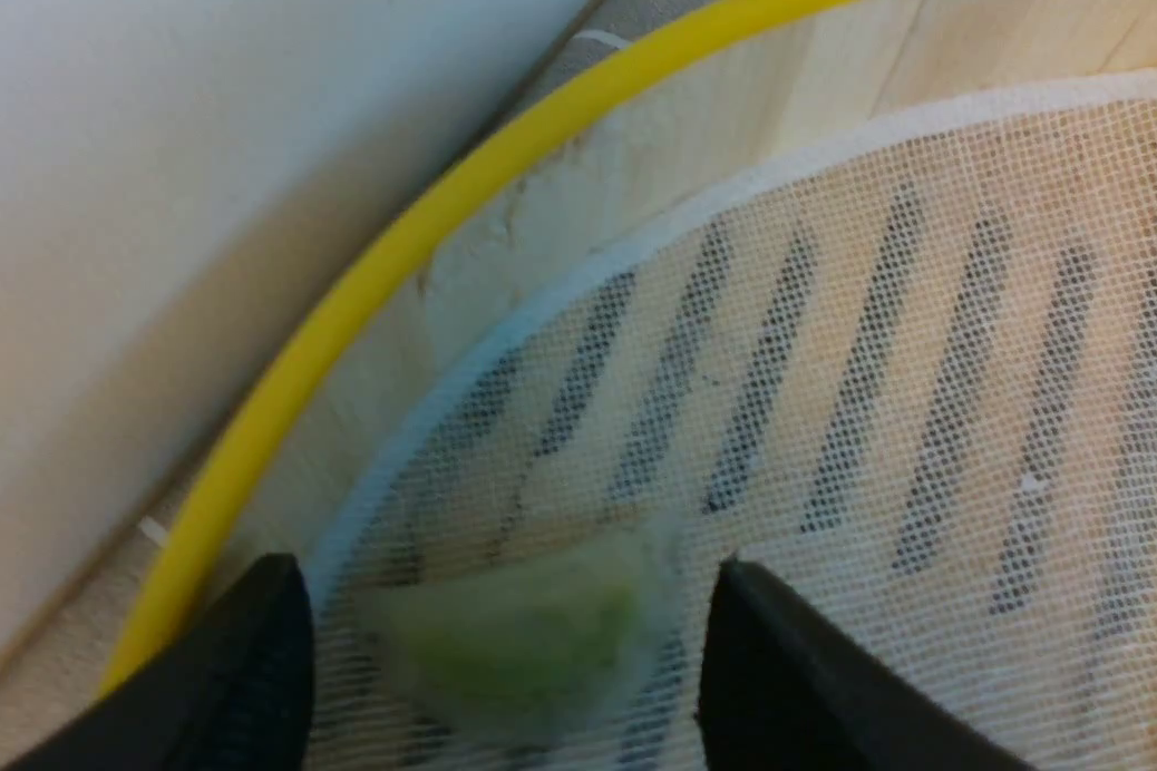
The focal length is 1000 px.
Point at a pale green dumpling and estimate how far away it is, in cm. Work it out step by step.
Pixel: (516, 646)
Endpoints: (390, 685), (678, 608)
Span in pixels = √((678 - 390)² + (685 - 608)²) = 298 px
True span ≈ 4.3 cm
Depth = focal length × true span / span in pixels = 1000 × 4.3 / 298 = 14.4 cm
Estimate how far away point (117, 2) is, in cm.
13.1
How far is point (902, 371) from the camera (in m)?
0.162
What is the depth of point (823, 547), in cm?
15.0
